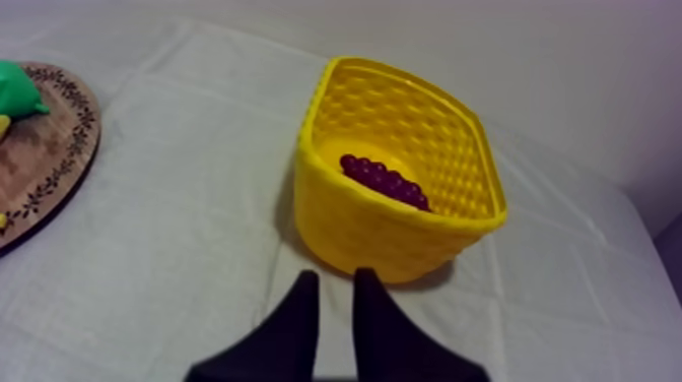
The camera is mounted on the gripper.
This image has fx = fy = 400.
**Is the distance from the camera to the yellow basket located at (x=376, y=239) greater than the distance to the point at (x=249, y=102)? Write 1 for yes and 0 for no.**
0

